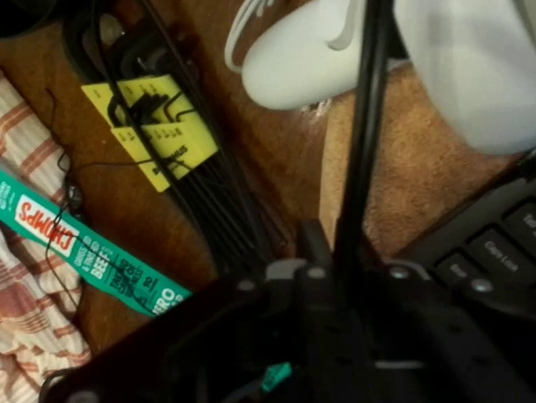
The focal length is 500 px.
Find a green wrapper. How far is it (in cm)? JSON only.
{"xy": [90, 262], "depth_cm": 30.7}
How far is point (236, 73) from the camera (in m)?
0.256
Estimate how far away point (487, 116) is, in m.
0.144
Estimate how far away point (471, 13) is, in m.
0.132
